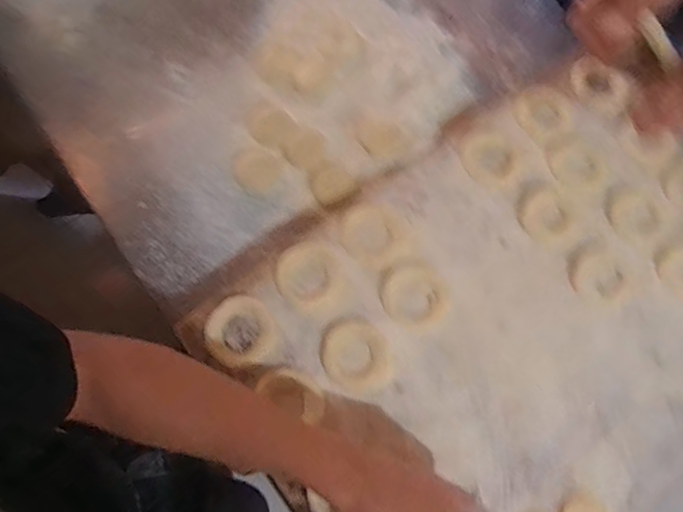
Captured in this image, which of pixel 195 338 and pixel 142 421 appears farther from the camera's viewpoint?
pixel 195 338

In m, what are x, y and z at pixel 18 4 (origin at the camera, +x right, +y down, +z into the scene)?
(-0.395, -0.308, 0.586)

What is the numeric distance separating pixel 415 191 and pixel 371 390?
214 mm

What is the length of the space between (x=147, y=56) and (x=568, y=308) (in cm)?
55.8

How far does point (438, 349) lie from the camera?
47.6 cm

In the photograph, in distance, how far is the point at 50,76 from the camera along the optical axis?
551 mm

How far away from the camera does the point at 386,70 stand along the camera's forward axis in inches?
21.81

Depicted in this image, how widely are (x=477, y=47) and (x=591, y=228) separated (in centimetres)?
27.3

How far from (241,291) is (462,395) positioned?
0.241 m

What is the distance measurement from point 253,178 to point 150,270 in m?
0.151

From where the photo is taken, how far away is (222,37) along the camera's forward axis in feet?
1.918

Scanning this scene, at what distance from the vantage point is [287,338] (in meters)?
0.470

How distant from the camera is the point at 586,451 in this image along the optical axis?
1.531ft

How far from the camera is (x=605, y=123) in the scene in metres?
0.549

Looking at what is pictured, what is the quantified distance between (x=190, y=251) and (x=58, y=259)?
3.808ft

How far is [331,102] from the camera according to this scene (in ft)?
1.828

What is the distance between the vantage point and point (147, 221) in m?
0.525

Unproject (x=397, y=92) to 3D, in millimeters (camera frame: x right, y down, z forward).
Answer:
(64, -189, 553)

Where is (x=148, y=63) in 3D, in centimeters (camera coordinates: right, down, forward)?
(-23.0, -23.1, 57.3)

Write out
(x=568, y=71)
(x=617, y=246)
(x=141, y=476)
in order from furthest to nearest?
(x=568, y=71)
(x=617, y=246)
(x=141, y=476)

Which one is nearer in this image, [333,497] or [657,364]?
[333,497]

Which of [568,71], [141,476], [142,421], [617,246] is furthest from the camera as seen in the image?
[568,71]
